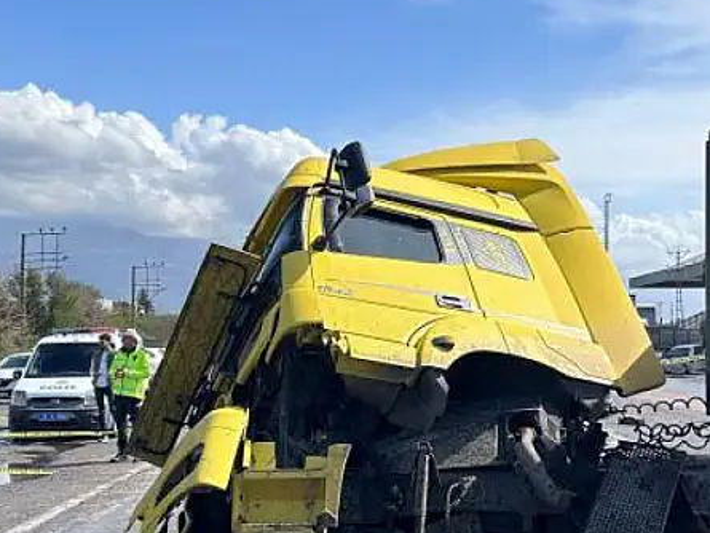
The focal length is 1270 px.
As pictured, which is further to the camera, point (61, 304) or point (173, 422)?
point (61, 304)

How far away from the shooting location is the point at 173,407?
8761 millimetres

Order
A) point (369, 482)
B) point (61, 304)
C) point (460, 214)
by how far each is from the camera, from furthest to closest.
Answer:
1. point (61, 304)
2. point (460, 214)
3. point (369, 482)

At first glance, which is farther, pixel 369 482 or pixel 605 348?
pixel 605 348

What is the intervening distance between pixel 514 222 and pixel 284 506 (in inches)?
110

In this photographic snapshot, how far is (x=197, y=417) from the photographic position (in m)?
8.57

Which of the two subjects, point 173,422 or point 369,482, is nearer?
point 369,482

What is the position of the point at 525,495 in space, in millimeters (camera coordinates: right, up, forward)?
(874, -1171, 6437)

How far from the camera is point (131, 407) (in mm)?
17376

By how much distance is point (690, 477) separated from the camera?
644 centimetres

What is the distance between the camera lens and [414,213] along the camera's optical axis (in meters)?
7.31

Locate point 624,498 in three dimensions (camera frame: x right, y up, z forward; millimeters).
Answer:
(1373, -1182, 6385)

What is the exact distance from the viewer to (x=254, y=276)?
8059 mm

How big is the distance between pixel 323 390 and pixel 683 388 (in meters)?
30.0

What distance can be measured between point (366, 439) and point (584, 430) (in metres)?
1.39

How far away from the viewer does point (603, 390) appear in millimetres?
7048

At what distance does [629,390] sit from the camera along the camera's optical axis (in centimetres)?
751

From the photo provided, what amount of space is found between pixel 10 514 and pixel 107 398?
8.68 m

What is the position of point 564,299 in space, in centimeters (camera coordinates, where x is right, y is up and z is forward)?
(128, -20, 773)

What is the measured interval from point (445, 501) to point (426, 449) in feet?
0.94

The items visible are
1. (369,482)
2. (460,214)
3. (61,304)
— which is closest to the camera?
(369,482)

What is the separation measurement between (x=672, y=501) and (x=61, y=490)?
8.64 metres

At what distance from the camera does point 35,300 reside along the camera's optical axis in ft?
249
